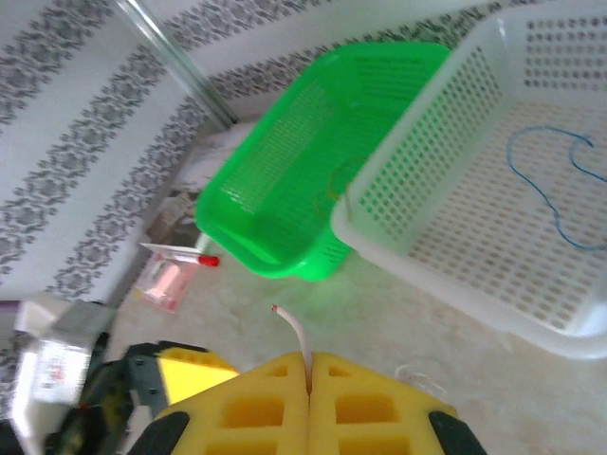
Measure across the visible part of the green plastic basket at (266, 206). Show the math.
Real size ≈ 37.1 cm
Opposite edges: (243, 262), (421, 43)
Size in pixels = √((421 - 243)² + (262 - 43)²) = 282 px
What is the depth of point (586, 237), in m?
0.351
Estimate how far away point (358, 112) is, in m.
0.635
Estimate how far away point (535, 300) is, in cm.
34.5
